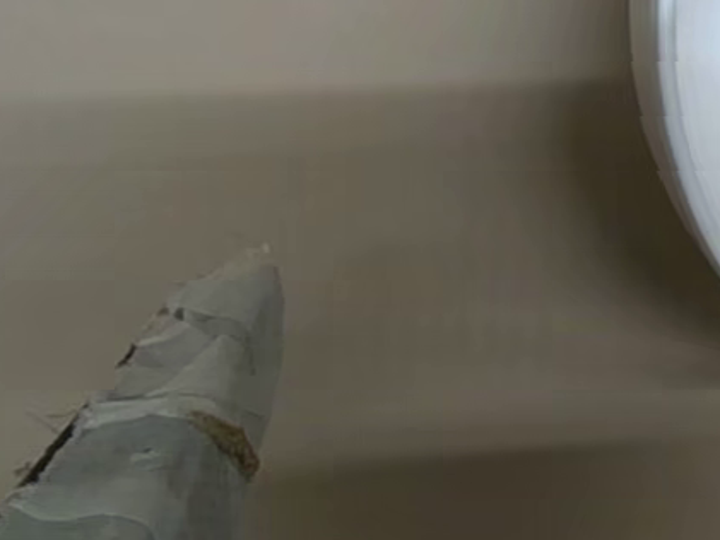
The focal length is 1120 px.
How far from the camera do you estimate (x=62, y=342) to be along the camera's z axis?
8.04 inches

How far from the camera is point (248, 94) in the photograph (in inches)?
7.65

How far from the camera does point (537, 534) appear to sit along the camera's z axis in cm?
21.9

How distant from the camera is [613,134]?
0.650 ft

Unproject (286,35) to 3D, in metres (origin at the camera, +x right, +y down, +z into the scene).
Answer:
(-0.011, -0.038, 0.192)

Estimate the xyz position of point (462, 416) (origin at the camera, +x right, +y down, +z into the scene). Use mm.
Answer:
(20, 28, 211)

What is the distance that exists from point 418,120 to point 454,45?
0.046 ft

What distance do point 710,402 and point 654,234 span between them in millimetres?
37

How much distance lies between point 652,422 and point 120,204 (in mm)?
106

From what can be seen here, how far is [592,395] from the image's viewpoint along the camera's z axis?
21.1cm

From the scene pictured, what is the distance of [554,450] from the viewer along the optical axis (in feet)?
0.701

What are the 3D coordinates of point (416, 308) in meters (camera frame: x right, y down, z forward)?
(0.011, 0.007, 0.205)

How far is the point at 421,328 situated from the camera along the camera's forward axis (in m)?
0.206

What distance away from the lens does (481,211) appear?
201 mm

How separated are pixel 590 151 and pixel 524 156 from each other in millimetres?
12

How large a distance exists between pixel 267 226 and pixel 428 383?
1.62 inches

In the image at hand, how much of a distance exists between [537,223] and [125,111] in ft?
0.237

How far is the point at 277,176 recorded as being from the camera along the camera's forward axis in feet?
0.649
